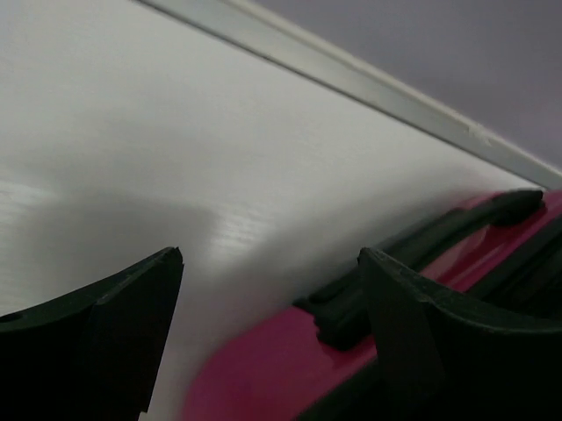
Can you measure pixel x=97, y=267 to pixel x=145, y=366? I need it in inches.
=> ~3.5 inches
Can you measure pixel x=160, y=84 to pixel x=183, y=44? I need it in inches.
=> ~1.1 inches
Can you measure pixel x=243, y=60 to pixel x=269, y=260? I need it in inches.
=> ~5.2 inches
